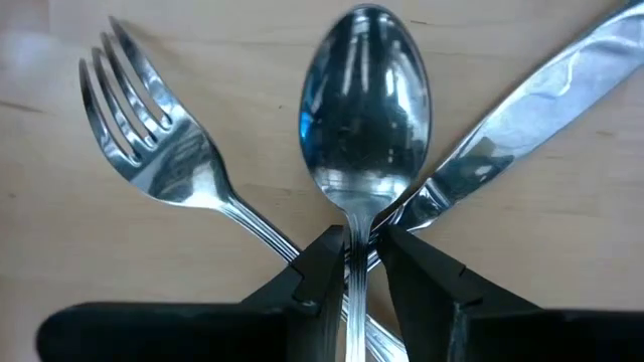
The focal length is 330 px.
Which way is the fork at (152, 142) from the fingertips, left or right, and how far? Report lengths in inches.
About 2.5 inches left.
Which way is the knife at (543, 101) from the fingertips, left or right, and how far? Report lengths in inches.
About 1.8 inches right.
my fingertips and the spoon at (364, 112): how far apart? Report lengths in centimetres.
About 4.5 centimetres from the spoon at (364, 112).
